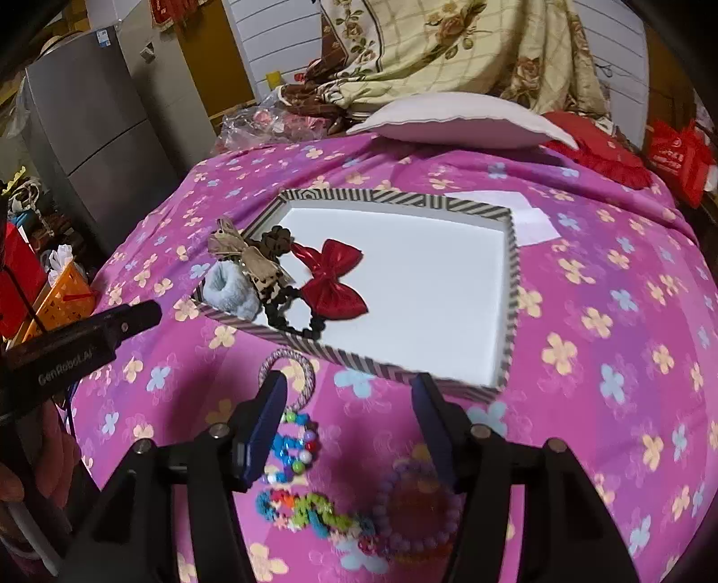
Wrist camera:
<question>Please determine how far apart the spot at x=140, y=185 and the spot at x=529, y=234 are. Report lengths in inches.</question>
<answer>Just about 61.4 inches.</answer>
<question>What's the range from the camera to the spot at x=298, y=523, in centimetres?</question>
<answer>I'd estimate 15.4 centimetres.</answer>
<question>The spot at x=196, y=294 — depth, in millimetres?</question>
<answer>Maybe 296 millimetres.</answer>
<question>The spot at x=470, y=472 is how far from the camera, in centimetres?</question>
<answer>6.1 centimetres, roughly.</answer>
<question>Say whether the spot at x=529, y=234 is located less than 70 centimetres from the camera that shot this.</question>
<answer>yes</answer>
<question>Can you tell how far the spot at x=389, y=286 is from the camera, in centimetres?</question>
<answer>Close to 28.3 centimetres.</answer>
